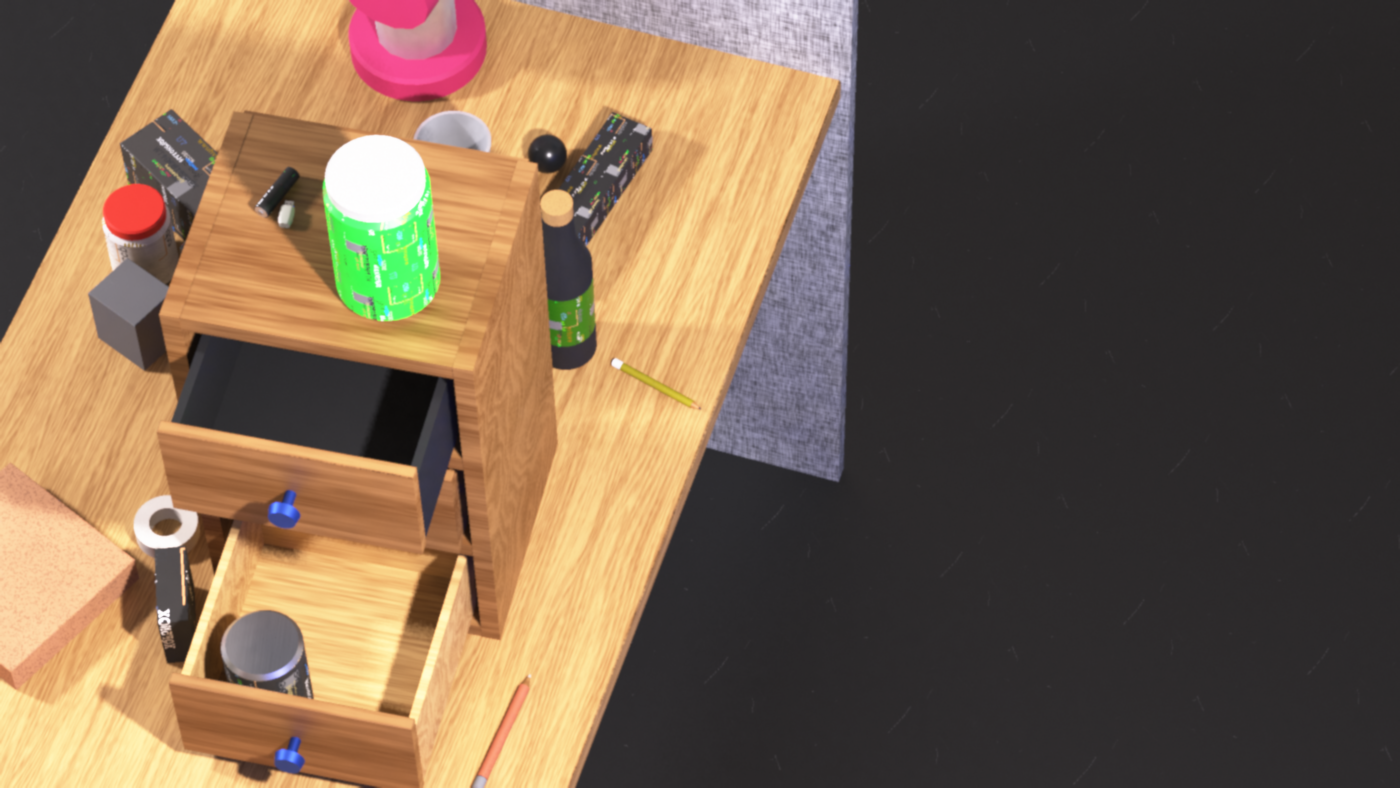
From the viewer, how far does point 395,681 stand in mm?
3734

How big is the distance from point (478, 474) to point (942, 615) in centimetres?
122.4

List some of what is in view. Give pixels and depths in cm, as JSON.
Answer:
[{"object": "jar", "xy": [140, 230], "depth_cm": 393.2}, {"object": "box", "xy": [175, 602], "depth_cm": 372.3}]

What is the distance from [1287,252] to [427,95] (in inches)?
50.90

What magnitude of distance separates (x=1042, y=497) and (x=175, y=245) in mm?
1217

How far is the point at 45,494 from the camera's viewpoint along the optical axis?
12.590 ft

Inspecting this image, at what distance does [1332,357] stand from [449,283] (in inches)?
66.84

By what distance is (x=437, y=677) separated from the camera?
3658 mm

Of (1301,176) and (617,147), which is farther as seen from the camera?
(1301,176)

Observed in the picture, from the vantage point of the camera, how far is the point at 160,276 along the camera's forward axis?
157.28 inches

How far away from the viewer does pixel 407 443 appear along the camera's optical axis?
354.3 centimetres

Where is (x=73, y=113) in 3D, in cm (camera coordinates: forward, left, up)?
(509.2, 78.6, 35.2)

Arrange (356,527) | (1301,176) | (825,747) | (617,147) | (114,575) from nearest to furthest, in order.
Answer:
1. (356,527)
2. (114,575)
3. (617,147)
4. (825,747)
5. (1301,176)

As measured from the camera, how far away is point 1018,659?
462.9 cm

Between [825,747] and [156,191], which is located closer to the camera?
[156,191]

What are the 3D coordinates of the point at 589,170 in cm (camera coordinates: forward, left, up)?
(404.4, 11.0, 22.3)

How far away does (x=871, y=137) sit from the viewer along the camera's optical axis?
16.586ft

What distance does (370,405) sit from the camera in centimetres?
356.6
